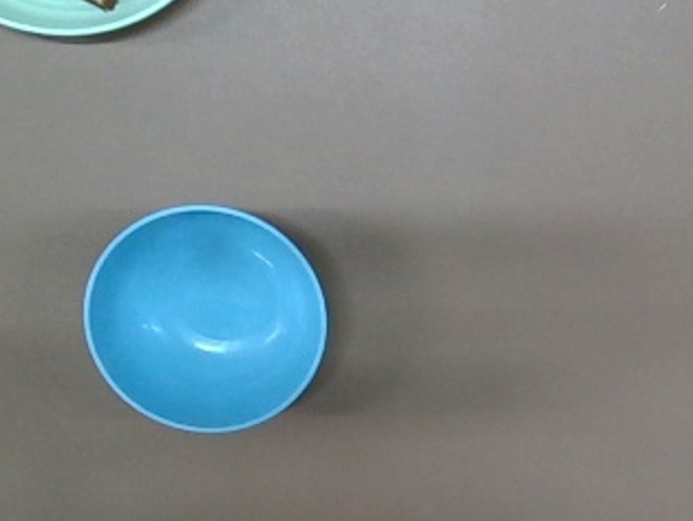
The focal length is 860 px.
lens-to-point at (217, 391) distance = 21 in
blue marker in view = no
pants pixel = no pants visible
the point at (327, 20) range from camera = 20 in
